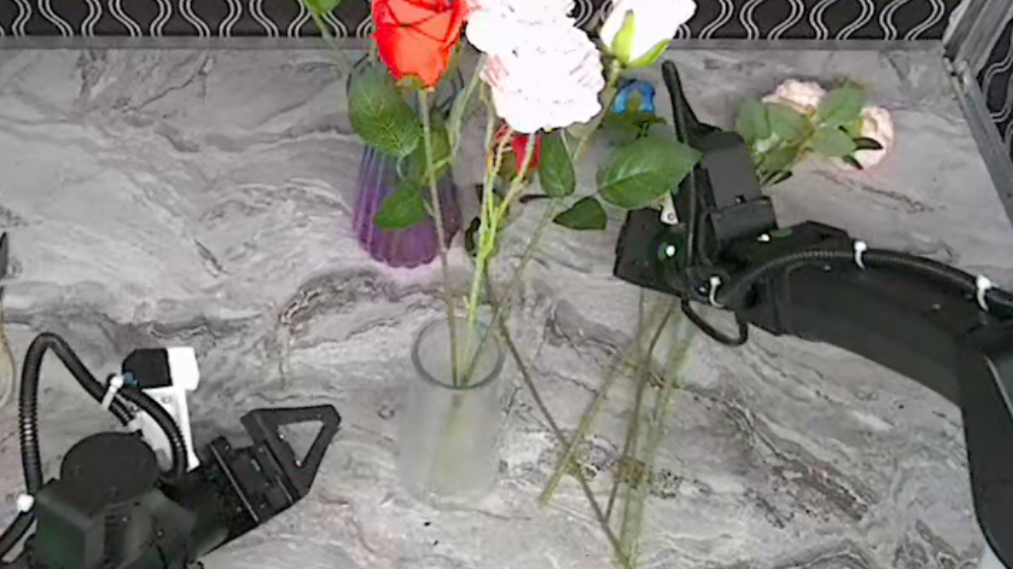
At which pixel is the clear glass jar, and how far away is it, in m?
(454, 397), 0.815 m
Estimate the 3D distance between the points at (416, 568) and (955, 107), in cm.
77.6
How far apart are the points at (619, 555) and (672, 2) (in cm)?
46.6
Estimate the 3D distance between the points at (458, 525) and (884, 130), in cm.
59.3
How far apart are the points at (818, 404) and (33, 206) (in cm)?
78.2
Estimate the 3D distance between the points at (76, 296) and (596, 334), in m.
0.496
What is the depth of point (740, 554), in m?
0.861
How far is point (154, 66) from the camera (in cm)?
120.6
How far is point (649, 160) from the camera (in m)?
0.669
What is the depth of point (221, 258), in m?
1.047
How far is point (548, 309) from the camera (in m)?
1.007
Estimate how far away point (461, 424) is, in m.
0.814
